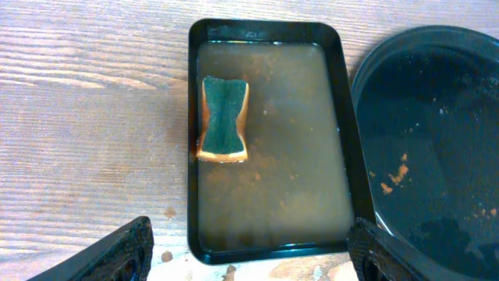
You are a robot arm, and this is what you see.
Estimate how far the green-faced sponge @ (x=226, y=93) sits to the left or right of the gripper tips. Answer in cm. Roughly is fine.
3 centimetres left.
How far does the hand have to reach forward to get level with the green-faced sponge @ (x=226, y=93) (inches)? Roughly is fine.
~8 inches.
